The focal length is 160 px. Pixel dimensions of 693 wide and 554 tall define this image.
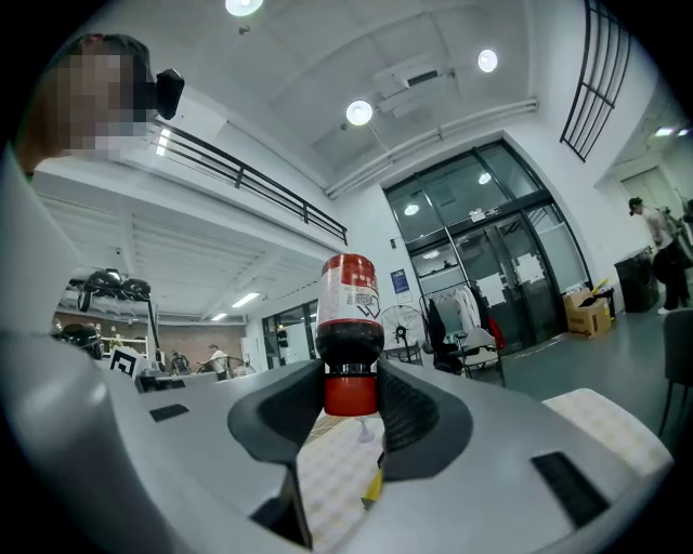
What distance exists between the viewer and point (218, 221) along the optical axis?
137.5cm

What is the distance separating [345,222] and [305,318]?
10.255 feet

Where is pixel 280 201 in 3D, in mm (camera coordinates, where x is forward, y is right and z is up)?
(2571, -1184, 1376)

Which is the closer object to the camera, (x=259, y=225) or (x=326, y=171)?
(x=259, y=225)

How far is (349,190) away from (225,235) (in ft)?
12.301

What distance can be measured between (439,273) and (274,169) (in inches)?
165.45

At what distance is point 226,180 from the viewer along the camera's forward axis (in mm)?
1796

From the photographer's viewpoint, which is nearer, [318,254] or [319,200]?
[318,254]

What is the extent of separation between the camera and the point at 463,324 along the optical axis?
252.7cm

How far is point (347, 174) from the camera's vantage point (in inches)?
183.92

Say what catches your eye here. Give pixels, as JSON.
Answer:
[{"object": "bottle", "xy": [349, 315]}]

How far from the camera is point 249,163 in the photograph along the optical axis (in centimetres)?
236.3

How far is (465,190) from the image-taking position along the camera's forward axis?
3256mm

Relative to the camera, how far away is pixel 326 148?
4.017 metres

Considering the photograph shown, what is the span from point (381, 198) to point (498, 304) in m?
3.687

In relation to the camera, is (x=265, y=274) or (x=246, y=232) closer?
(x=246, y=232)

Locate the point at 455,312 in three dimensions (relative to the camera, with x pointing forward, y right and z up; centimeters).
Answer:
(293.6, 214.0, -63.5)

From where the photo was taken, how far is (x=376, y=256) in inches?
150.15
